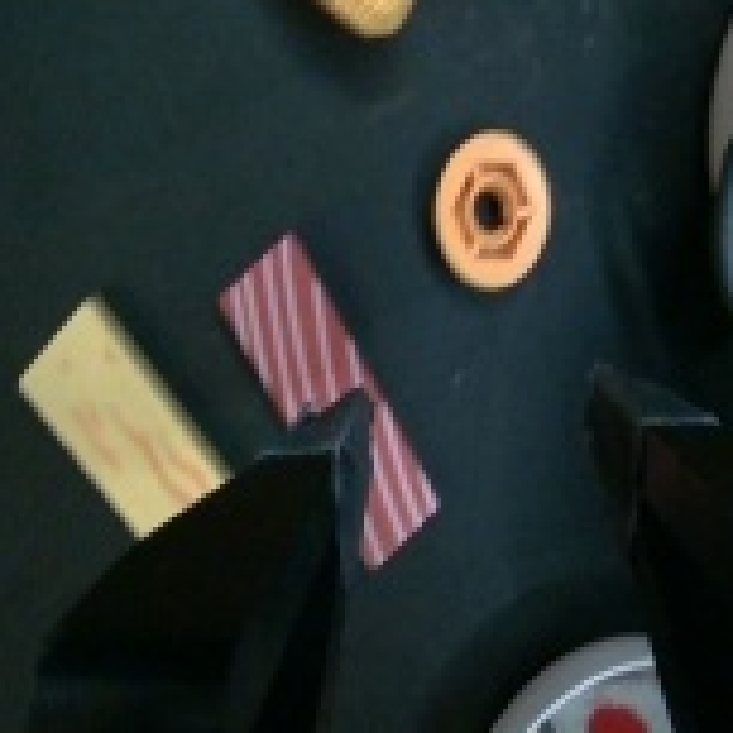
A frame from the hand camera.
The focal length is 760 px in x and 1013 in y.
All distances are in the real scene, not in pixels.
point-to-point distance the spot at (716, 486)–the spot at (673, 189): 146 millimeters.
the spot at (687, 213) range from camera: 221 millimeters.
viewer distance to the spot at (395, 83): 211 millimeters.
